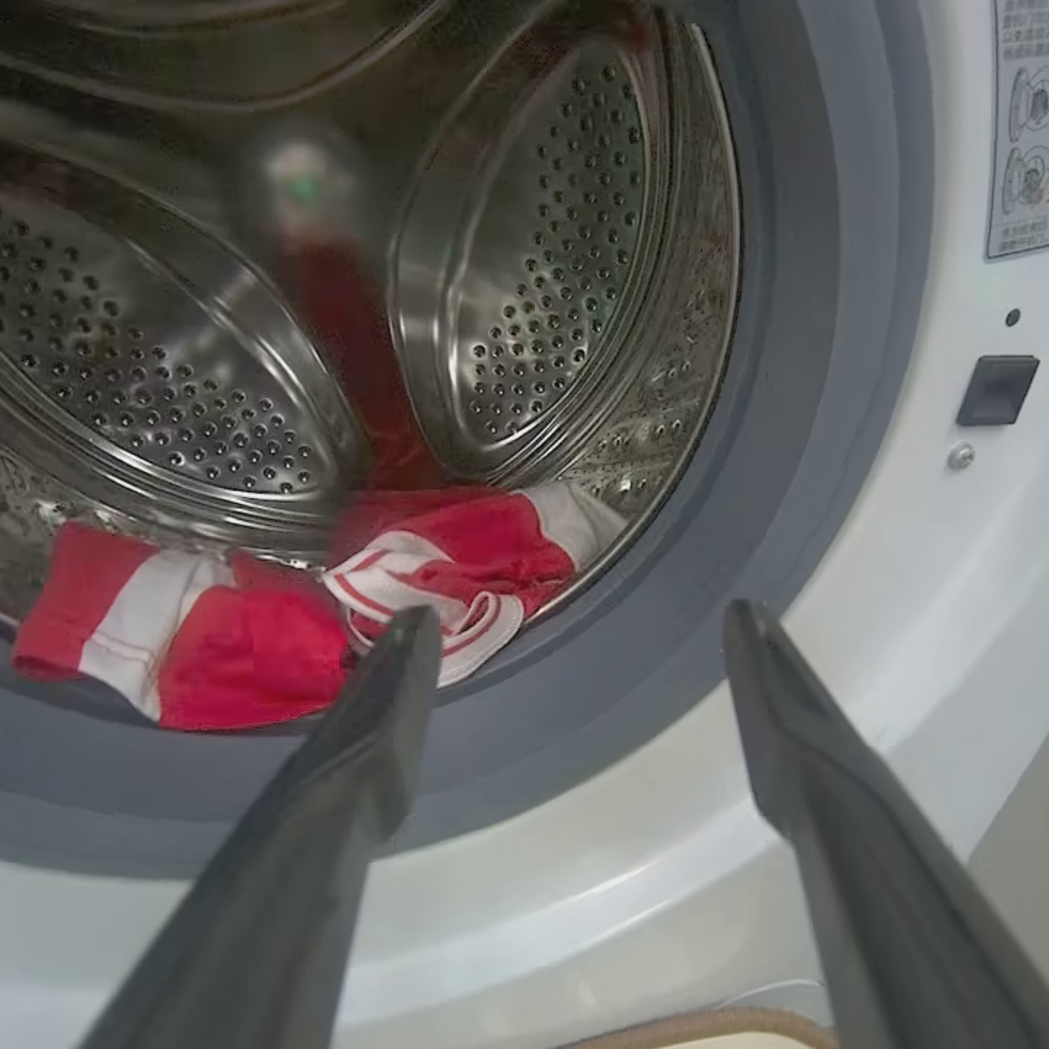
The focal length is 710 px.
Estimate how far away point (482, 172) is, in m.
0.430
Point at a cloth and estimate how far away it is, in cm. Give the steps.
Position in the image: (220, 638)
Edges: (17, 639), (566, 585)
Size in pixels = √((566 − 17)² + (639 − 585)²) = 552 px
True size ≈ 19.6 cm
Depth = focal length × true size / size in pixels = 710 × 19.6 / 552 = 25.2 cm
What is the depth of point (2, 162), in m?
0.369
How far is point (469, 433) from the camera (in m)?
0.525
